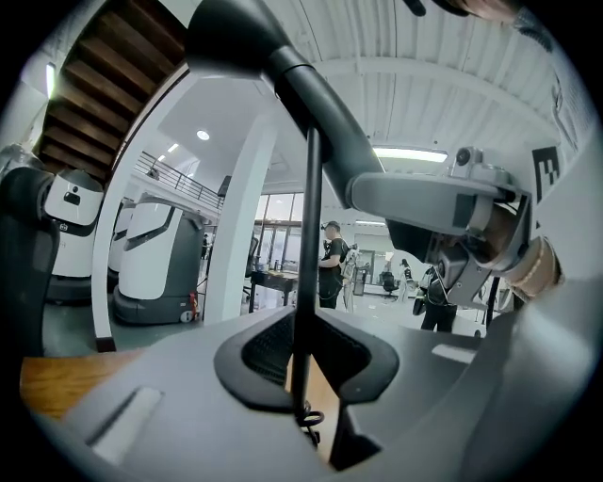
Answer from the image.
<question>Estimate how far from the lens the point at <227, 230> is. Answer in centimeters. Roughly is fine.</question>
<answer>108 cm</answer>
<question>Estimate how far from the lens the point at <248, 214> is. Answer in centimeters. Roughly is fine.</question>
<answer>117 cm</answer>
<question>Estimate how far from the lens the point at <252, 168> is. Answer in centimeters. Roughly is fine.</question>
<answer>116 cm</answer>
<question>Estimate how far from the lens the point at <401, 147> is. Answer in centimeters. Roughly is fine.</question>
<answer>140 cm</answer>
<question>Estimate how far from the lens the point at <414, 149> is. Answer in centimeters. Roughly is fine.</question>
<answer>135 cm</answer>
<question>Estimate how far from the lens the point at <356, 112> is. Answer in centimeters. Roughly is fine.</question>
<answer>137 cm</answer>
